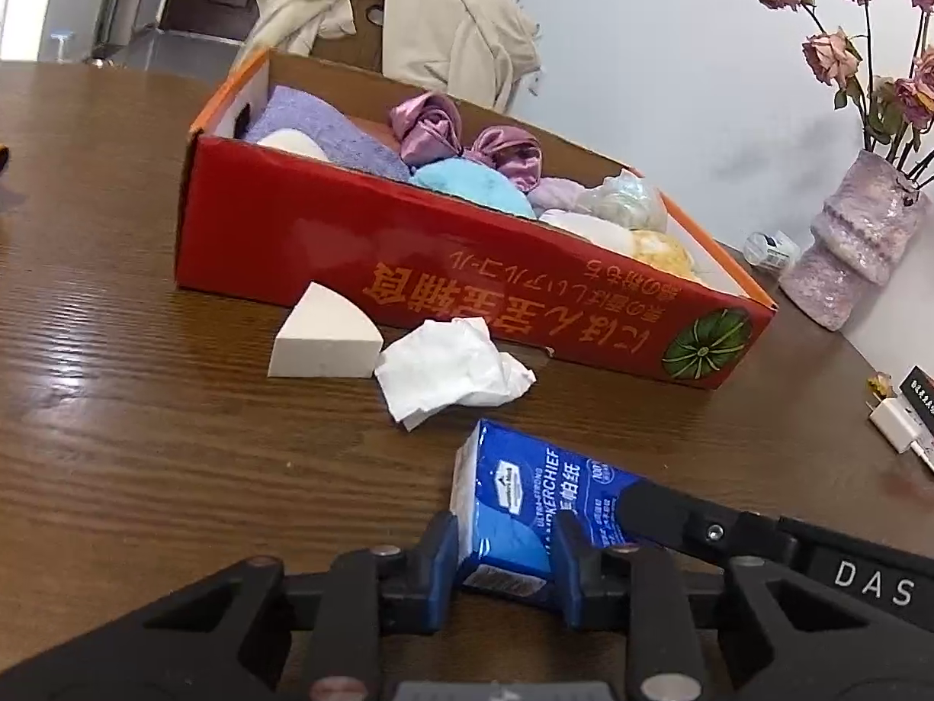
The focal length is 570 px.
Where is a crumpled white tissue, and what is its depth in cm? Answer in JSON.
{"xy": [453, 369], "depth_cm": 21.9}
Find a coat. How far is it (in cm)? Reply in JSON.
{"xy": [388, 22], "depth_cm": 84.8}
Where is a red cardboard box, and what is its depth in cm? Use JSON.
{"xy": [434, 281], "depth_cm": 24.5}
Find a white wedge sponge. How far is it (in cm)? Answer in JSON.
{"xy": [323, 335], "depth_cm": 20.3}
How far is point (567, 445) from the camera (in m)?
0.250
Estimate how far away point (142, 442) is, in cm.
15.5
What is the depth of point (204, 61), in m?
2.811
